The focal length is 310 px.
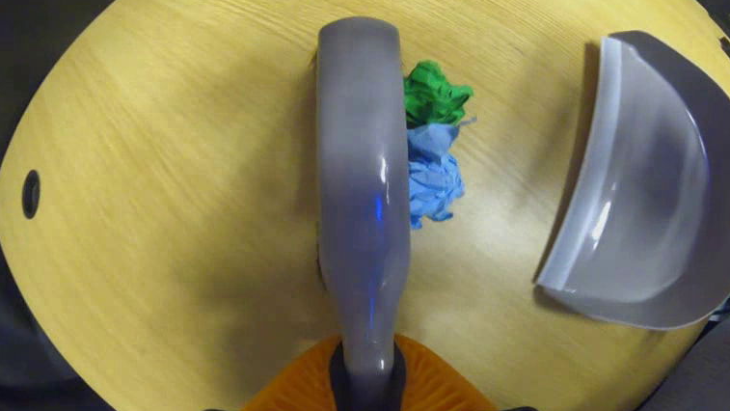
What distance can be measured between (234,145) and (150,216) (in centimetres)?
8.4

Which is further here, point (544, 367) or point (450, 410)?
point (544, 367)

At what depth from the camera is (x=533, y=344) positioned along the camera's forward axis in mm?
159

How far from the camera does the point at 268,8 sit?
0.18 metres

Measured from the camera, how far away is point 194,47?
181mm

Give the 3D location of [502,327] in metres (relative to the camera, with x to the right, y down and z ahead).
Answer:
(0.084, 0.085, 0.162)

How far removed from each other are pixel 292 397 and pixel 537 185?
0.18 meters

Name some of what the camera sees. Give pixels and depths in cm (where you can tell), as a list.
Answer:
- green paper wad [434, 95]
- wooden desktop [185, 140]: 17.6 cm
- small grey broom [361, 178]: 10.4 cm
- dustpan [648, 178]
- blue paper wad [434, 180]: 14.7 cm

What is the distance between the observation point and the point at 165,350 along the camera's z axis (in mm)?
168

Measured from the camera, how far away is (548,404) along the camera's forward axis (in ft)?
0.52

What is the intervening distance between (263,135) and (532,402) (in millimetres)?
285

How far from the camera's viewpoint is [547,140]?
166 millimetres

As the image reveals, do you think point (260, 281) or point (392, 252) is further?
point (260, 281)

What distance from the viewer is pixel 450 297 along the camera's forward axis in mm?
166

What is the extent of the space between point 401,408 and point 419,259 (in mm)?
100

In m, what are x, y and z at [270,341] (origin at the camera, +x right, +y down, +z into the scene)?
(-0.059, 0.095, 0.168)

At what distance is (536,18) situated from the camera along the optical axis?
6.61 inches

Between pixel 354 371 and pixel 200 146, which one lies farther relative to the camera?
pixel 200 146
